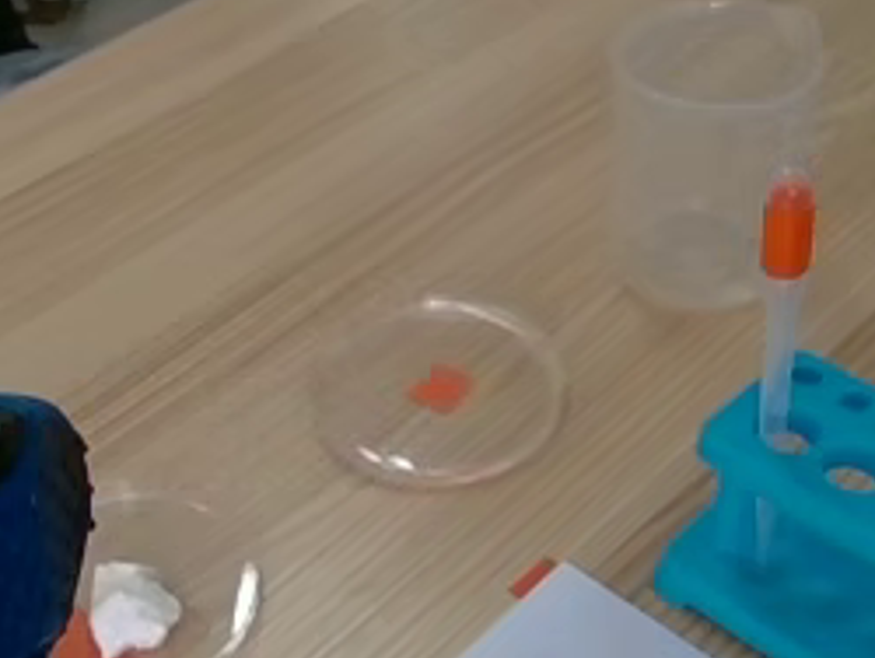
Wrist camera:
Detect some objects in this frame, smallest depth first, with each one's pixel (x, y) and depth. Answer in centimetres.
- test tube: [785, 246]; 32.4 cm
- clear petri dish: [432, 393]; 50.2 cm
- clear plastic beaker: [712, 99]; 51.5 cm

